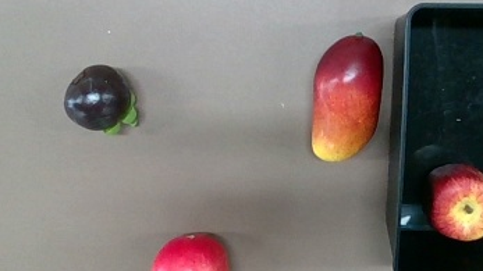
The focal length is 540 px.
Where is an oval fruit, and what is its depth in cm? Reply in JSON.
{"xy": [347, 97], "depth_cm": 48.3}
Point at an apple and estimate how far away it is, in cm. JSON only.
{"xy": [464, 200], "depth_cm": 48.7}
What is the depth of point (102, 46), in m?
0.538
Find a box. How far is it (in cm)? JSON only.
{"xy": [396, 141], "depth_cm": 49.1}
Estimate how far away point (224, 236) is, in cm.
56.6
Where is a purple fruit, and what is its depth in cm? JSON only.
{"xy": [96, 97], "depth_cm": 49.4}
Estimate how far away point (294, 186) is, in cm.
55.4
